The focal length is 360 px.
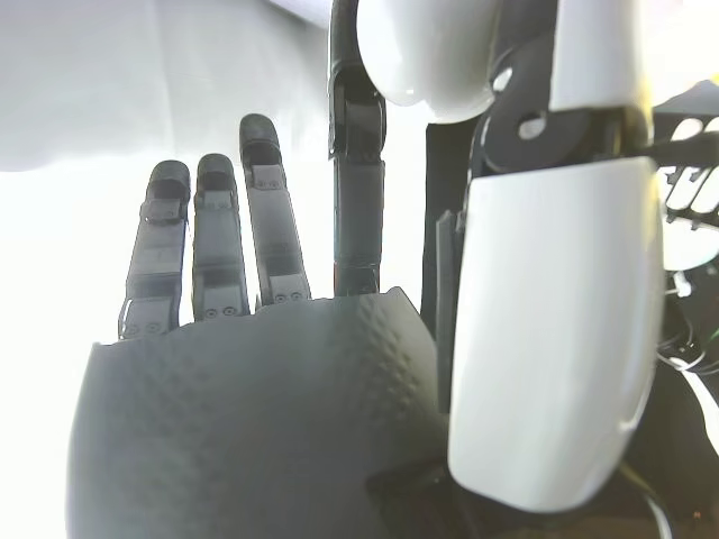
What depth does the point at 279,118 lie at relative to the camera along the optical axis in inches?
12.41

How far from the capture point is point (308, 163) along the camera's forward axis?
0.35m

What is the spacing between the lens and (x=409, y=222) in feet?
1.54

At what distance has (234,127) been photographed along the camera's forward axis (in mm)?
287
